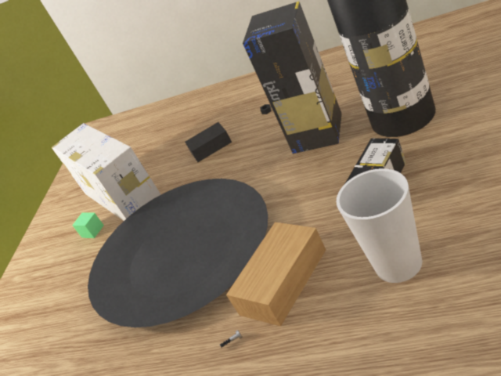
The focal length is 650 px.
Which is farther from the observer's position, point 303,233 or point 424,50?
point 424,50

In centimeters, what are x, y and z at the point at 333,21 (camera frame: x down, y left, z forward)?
(-31.1, -15.4, 120.6)

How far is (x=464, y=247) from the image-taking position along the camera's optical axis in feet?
2.19

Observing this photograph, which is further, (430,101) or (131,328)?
(430,101)

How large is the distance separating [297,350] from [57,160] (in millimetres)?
2450

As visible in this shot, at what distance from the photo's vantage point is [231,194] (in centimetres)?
87.5

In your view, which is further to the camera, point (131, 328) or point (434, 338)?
point (131, 328)

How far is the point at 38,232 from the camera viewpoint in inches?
40.42

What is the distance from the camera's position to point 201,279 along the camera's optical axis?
0.78 metres

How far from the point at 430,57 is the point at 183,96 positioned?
0.45 meters

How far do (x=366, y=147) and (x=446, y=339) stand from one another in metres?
0.28

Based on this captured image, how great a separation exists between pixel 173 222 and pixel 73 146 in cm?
20.9

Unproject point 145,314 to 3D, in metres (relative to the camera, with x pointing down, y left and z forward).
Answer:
(0.149, 0.123, 0.761)

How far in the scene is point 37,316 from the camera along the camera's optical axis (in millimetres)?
864

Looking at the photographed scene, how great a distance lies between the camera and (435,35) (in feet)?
3.28

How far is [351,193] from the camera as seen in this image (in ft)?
2.15

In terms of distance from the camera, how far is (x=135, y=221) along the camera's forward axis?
91.6 cm
